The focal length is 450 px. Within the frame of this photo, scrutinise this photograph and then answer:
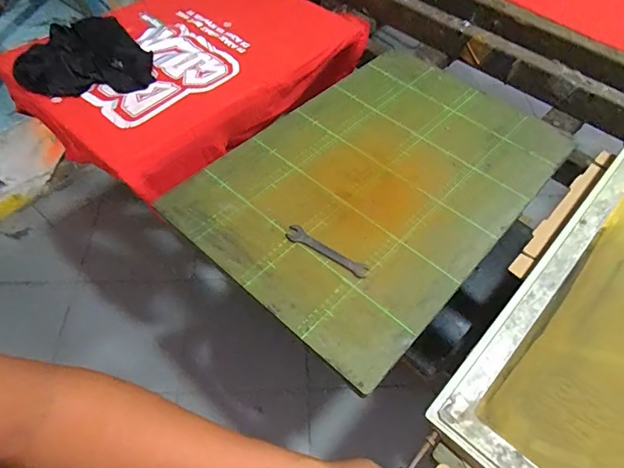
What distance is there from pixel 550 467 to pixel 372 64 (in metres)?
0.708

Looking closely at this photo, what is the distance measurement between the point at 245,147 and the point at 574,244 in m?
0.489

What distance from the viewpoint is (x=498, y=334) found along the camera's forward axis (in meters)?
0.519

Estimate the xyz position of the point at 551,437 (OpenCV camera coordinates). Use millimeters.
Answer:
(255, 218, 484)

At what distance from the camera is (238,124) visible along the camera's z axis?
0.821m

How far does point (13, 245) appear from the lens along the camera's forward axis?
1.676 metres

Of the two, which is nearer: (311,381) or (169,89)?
(169,89)

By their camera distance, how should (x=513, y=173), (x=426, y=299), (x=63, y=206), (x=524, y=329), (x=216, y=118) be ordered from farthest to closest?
(x=63, y=206) > (x=216, y=118) > (x=513, y=173) > (x=426, y=299) > (x=524, y=329)

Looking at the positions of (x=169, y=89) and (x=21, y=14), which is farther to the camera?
(x=21, y=14)

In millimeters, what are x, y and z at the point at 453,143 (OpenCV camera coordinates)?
(237, -152, 760)

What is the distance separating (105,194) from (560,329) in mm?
1656

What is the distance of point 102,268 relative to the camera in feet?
5.647

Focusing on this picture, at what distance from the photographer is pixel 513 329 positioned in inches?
20.57

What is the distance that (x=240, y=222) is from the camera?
63.9cm

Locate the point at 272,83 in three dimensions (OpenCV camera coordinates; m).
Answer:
(-0.074, -0.278, 0.836)

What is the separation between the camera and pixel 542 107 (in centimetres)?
85.9

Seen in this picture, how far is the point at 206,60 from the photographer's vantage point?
854 mm

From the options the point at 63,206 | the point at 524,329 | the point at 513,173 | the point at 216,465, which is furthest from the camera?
the point at 63,206

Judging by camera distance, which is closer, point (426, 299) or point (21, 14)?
point (426, 299)

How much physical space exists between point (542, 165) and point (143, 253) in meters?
1.436

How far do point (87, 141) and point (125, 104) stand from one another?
94mm

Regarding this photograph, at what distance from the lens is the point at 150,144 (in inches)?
29.34

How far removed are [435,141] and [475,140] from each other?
0.067m
